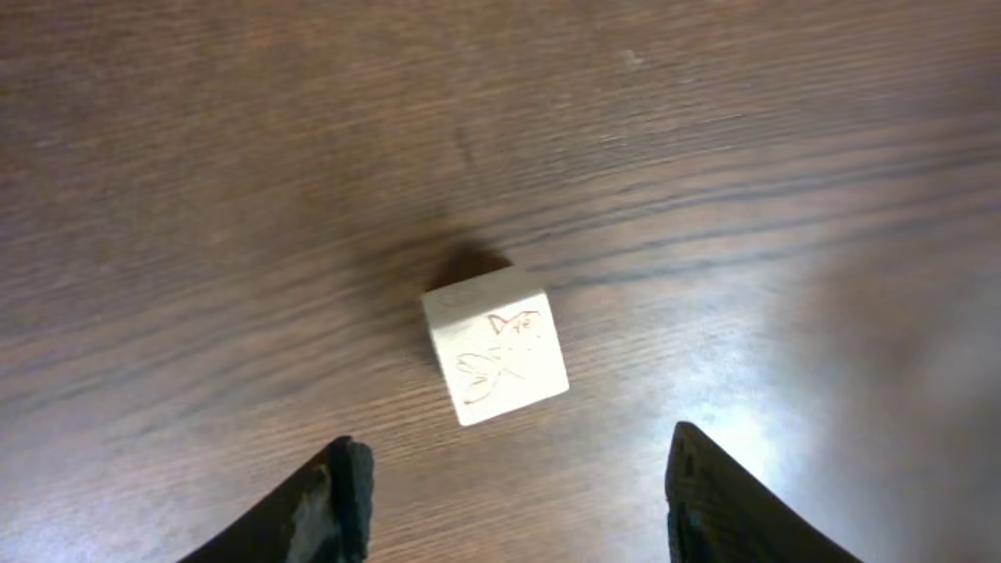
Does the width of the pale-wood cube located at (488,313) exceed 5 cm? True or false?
False.

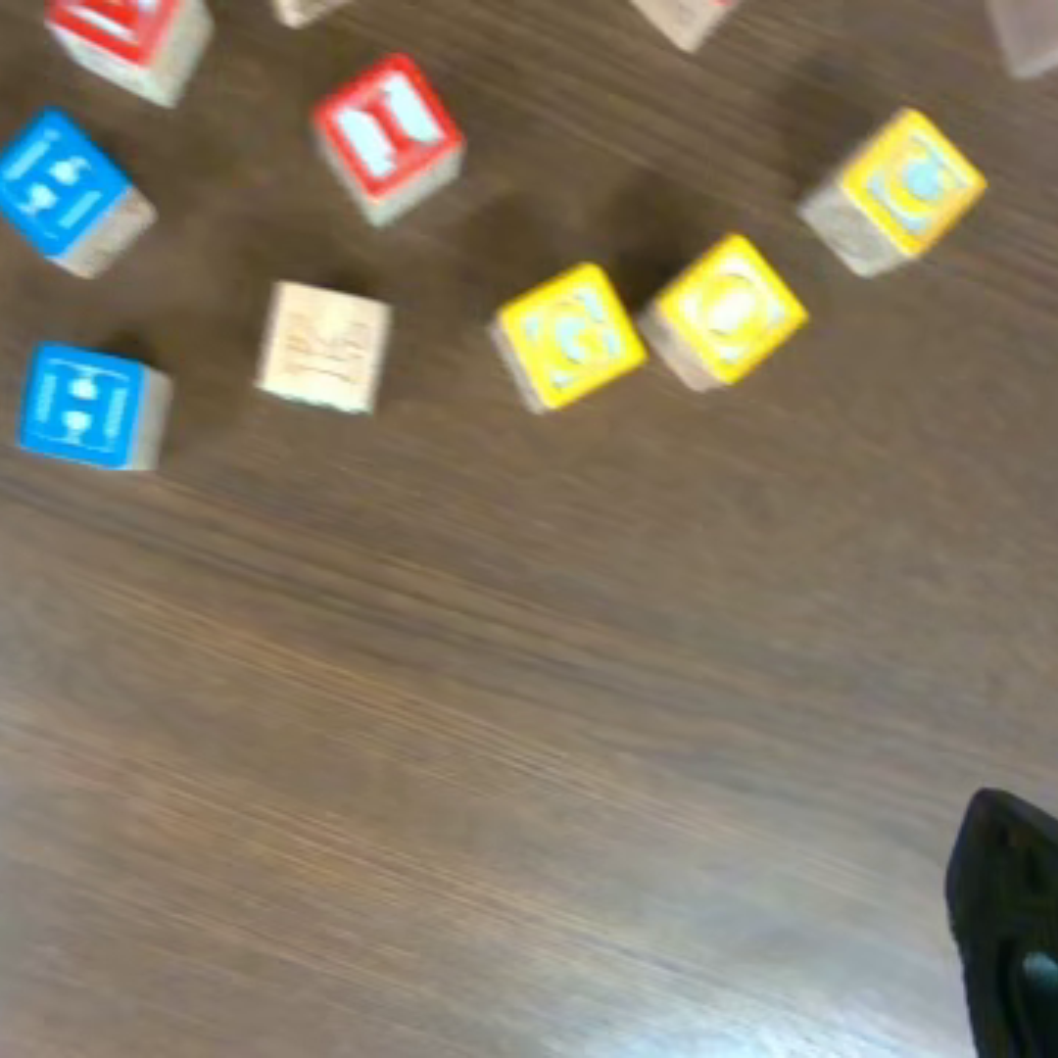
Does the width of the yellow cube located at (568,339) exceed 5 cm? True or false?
False.

